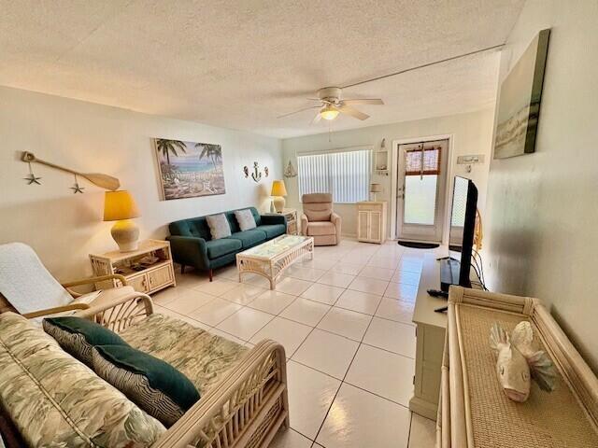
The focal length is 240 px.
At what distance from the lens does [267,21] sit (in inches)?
56.9

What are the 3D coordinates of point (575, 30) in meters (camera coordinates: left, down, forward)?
(-0.93, -0.65, 0.82)

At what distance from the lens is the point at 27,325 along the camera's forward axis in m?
0.98

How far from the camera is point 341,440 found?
49.4 inches

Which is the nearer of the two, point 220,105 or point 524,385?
point 524,385

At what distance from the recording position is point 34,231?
2.34 m

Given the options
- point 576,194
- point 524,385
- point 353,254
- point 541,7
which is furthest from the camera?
point 353,254

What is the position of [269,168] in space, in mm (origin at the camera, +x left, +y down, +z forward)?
(656, -1240, 5434)

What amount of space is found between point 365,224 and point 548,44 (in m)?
3.82

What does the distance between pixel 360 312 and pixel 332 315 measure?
0.28m

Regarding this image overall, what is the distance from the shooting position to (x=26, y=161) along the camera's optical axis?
2275 millimetres

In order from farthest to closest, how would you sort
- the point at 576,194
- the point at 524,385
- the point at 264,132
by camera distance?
1. the point at 264,132
2. the point at 576,194
3. the point at 524,385

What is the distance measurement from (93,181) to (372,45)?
3052 millimetres

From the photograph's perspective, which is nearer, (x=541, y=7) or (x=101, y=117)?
(x=541, y=7)

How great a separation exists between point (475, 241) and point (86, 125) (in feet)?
14.8

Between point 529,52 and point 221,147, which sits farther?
point 221,147

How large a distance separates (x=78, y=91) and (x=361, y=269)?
3.72 metres

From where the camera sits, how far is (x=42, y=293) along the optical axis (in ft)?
6.29

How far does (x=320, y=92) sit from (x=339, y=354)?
2427 millimetres

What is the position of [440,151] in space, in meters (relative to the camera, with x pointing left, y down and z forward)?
(-2.46, -1.26, 4.24)

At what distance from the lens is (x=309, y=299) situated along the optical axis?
2658 mm

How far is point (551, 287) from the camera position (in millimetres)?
880

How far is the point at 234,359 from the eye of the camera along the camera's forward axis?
1.33m
